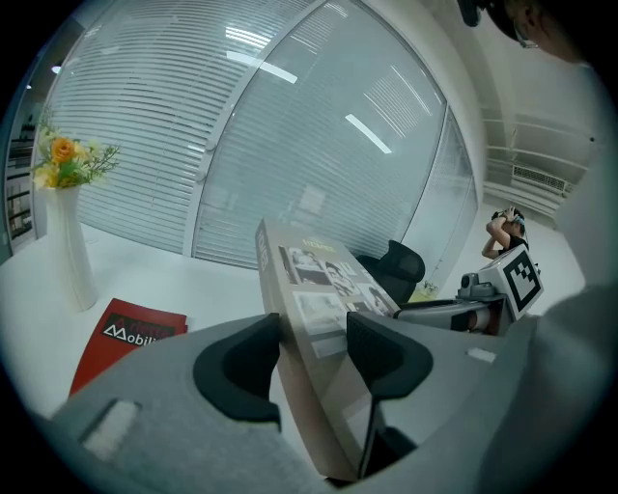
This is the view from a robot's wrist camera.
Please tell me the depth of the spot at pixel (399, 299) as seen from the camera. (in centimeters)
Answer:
75.1 centimeters.
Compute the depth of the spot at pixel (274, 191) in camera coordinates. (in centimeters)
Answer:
48.7 centimeters.
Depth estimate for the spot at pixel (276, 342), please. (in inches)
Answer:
3.5 inches.
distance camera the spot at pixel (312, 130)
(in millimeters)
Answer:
444 millimeters.
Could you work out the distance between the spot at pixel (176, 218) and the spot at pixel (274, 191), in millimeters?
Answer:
352 millimeters.
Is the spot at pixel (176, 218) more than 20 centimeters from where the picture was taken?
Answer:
Yes.
